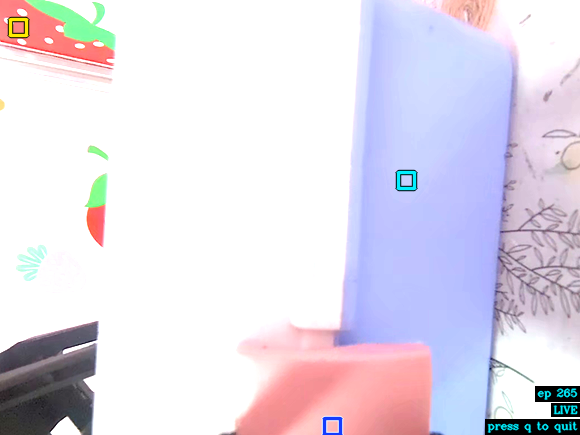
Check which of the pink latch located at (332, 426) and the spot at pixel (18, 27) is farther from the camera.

the spot at pixel (18, 27)

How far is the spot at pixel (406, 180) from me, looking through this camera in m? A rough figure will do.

~0.11 meters

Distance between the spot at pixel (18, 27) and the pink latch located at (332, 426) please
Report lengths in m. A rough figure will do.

~0.65 meters

